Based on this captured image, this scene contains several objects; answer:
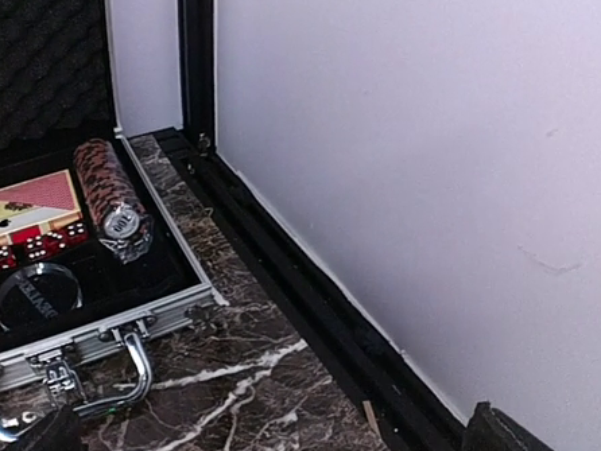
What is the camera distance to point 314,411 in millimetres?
243

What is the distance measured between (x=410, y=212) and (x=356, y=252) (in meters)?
0.065

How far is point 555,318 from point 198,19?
0.364 m

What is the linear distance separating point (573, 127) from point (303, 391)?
7.64 inches

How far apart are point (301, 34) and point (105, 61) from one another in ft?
0.513

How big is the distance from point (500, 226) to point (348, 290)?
0.147 metres

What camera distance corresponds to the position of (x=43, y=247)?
28.1 centimetres

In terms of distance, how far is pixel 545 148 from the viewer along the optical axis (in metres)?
0.179

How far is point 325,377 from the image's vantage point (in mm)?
260

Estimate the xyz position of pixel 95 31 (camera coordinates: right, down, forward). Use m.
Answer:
(-0.155, -0.147, 0.305)

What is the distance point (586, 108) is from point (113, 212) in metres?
0.270

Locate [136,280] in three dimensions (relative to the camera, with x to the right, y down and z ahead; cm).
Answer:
(-10.3, 3.5, 27.8)

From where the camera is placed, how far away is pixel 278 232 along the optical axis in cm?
35.5

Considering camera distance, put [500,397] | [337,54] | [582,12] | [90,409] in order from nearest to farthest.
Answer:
[582,12]
[90,409]
[500,397]
[337,54]

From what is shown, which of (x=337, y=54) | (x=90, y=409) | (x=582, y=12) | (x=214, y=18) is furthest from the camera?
(x=214, y=18)

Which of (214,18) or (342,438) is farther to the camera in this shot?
(214,18)

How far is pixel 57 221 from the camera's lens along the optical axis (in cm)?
29.4

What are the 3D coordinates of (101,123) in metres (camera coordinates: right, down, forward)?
(-0.168, -0.086, 0.359)

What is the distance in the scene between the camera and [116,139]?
359 millimetres

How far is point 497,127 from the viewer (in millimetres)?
195

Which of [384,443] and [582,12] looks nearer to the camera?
[582,12]

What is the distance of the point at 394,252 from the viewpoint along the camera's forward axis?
28.2 centimetres

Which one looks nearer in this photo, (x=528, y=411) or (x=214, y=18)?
(x=528, y=411)
